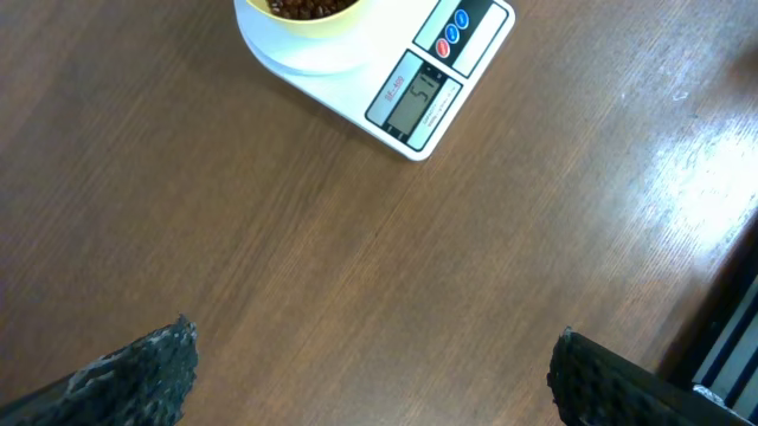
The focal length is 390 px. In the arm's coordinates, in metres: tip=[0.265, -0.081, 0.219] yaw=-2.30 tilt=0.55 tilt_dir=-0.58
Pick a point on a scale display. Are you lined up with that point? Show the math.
Scale display: pixel (412, 101)
Going straight down, the gripper lands at: (403, 276)
Error right in the picture ~ 0.007 m
Error up in the picture ~ 0.143 m
Picture right, in the arm's axes = (cos(yaw), sin(yaw)) = (cos(-2.30), sin(-2.30)) = (-0.666, -0.746)
Picture up, in the arm's axes = (-sin(yaw), cos(yaw)) = (0.746, -0.666)
Move = error right * picture right + error up * picture up = 0.007 * (-0.666, -0.746) + 0.143 * (0.746, -0.666) = (0.102, -0.100) m
Goal = tip + move = (0.265, -0.081) + (0.102, -0.100) = (0.367, -0.181) m
Length of the move = sqrt(0.102**2 + (-0.100)**2) = 0.143 m
Lined up (within 0.02 m)? 0.143 >= 0.02, so no
